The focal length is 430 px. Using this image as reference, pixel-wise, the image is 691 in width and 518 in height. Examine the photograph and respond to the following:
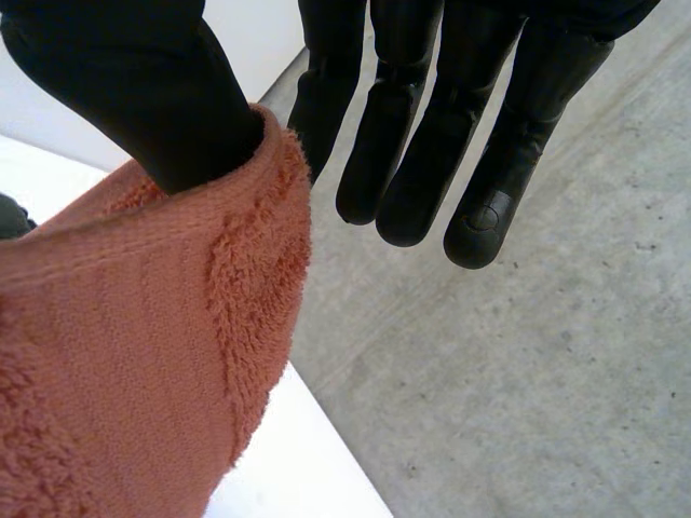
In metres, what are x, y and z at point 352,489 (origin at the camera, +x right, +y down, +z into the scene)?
(0.017, 0.371, 0.670)

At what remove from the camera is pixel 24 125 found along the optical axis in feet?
2.289

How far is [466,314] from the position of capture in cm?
70.2

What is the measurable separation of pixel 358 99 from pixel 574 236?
481 mm

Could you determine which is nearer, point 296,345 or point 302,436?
point 302,436

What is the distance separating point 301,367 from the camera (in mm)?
823

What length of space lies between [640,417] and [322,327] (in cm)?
51.4

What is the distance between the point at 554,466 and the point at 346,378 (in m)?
0.354

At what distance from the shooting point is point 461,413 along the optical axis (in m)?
0.681

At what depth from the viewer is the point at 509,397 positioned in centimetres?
65.4

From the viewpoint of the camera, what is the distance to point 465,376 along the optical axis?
688 mm

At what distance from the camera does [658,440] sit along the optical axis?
0.566 m

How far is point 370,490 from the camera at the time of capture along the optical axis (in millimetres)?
706

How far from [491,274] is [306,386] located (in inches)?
15.63

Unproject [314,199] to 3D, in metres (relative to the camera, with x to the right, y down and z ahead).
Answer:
(-0.055, -0.115, 0.868)

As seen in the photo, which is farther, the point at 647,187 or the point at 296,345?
the point at 296,345

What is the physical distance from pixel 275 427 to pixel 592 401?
464 millimetres

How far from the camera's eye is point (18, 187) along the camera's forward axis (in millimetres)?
617

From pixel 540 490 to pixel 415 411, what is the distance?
210 millimetres

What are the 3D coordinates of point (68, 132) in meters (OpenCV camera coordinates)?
(-0.485, -0.219, 0.749)
